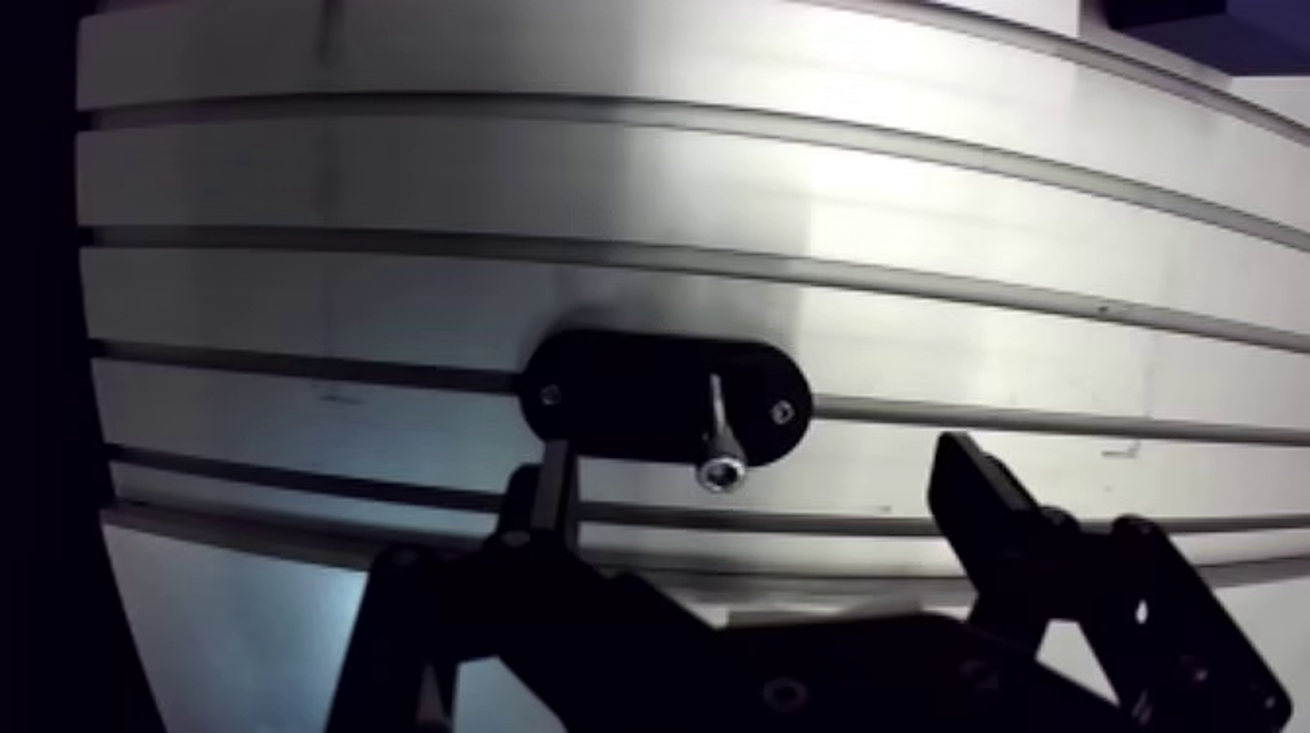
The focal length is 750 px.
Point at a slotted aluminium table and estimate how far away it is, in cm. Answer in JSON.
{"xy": [1016, 236], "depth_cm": 25.1}
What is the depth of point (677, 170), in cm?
24.8
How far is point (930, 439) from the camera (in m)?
0.277
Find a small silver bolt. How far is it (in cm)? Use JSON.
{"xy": [718, 437], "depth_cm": 23.1}
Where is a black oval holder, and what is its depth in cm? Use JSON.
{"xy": [663, 398], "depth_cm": 25.9}
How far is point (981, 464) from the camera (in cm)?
14.6
